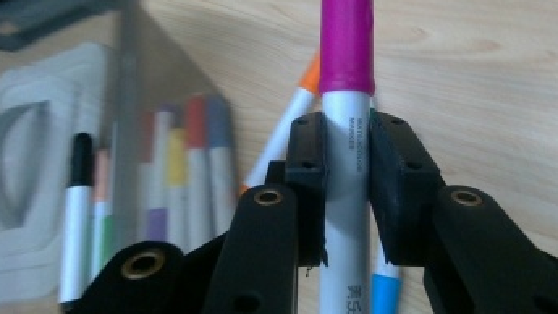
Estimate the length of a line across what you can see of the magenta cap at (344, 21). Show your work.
True size: about 1.6 cm
Endpoints: (321, 21), (372, 21)
Size in the image = 372 - 321 = 51 px
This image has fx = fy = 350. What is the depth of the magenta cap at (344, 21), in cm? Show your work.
Distance = focal length * true size / size in the image = 350 * 1.6 / 51 = 11.0 cm
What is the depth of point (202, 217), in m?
0.244
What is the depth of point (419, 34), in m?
0.260
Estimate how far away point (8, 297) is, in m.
0.291
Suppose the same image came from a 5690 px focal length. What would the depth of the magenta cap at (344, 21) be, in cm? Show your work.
Distance = focal length * true size / size in the image = 5690 * 1.6 / 51 = 178.5 cm
